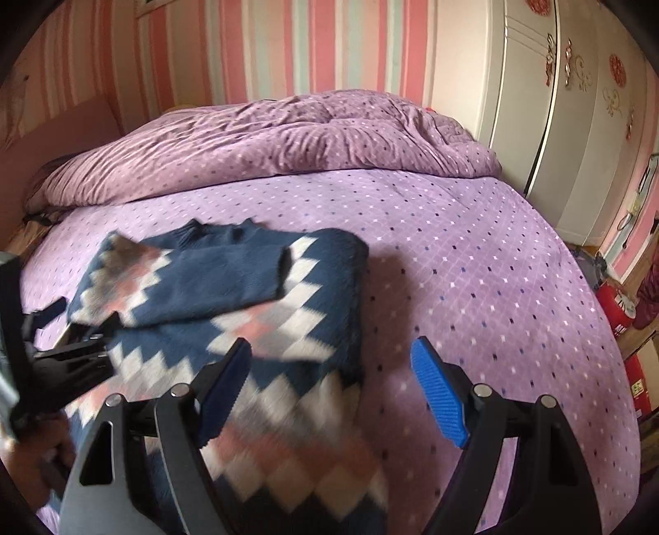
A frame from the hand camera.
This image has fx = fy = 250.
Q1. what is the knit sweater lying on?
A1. the sweater is lying on the bed's purple dotted cover.

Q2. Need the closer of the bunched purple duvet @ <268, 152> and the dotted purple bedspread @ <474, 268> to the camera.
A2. The dotted purple bedspread.

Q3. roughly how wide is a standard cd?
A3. about 12 cm across

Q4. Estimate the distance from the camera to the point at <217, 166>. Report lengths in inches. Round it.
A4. Around 23 inches.

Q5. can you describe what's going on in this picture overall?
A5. it's a bedroom seen from a gripper camera, with a partly folded knit sweater lying on a purple dotted bed. a bunched-up duvet sits at the back, with striped wallpaper and a pale wardrobe behind it. black gripper parts show at the bottom, and a hand and another black device are at the left edge.

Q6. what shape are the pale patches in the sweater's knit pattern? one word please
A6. diamond

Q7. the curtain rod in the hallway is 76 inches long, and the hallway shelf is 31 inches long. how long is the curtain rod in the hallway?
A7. the curtain rod in the hallway is 76 inches long.

